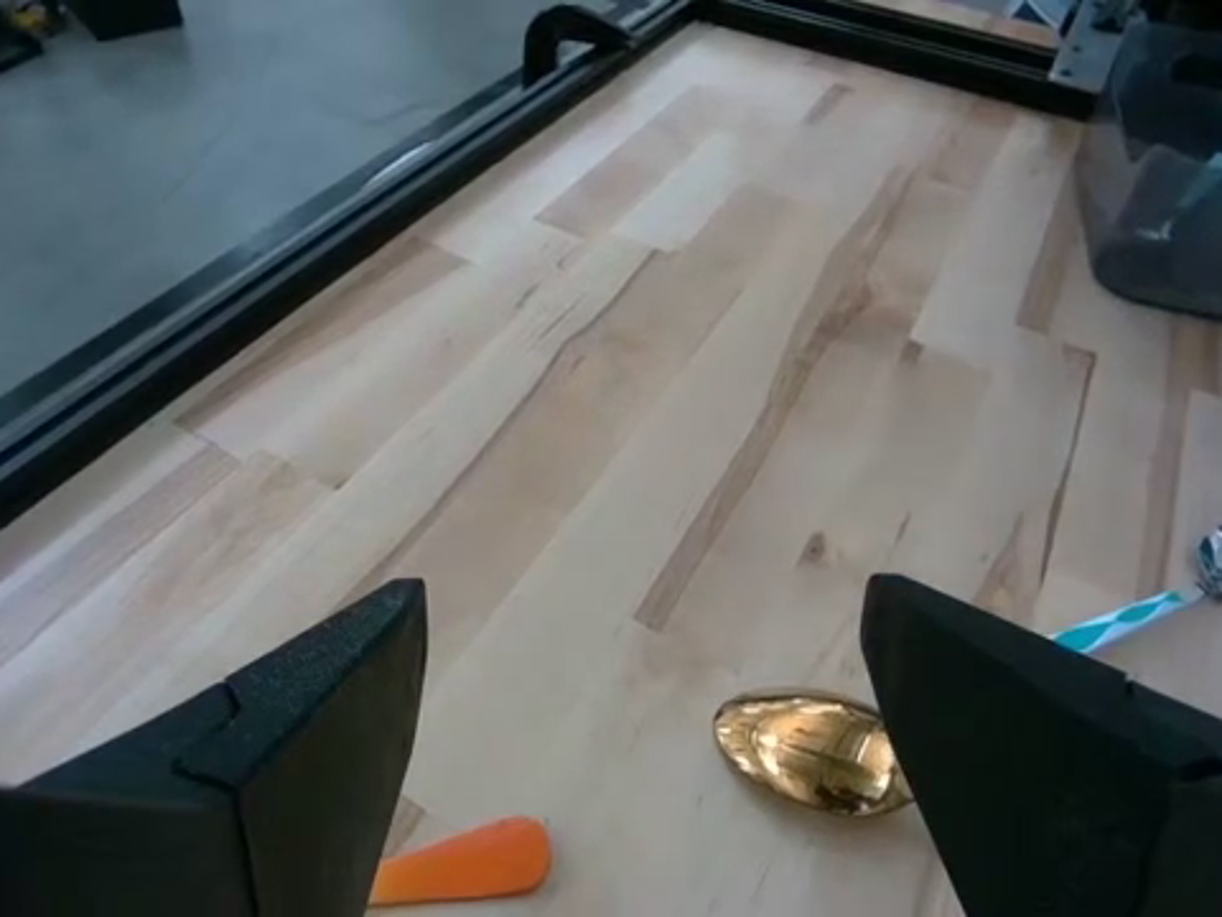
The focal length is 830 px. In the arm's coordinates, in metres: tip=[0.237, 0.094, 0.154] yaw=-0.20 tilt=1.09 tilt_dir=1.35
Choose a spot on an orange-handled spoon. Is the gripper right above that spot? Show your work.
Orange-handled spoon: pixel (490, 862)
Going straight down, the gripper lands: below the picture
Gap right in the picture ≈ -0.030 m
Gap up in the picture ≈ 0.019 m
Picture right, in the arm's axes = (cos(yaw), sin(yaw)) = (cos(-0.20), sin(-0.20)) = (0.980, -0.199)
Picture up, in the arm's axes = (-sin(yaw), cos(yaw)) = (0.199, 0.980)
Move = gap right × picture right + gap up × picture up = -0.030 × (0.980, -0.199) + 0.019 × (0.199, 0.980) = (-0.026, 0.025) m
New position = tip + move = (0.237, 0.094) + (-0.026, 0.025) = (0.211, 0.119) m
Distance to move = √((-0.026)² + 0.025²) = 0.036 m
Lined up (within 0.02 m)? 0.036 ≥ 0.02, so no
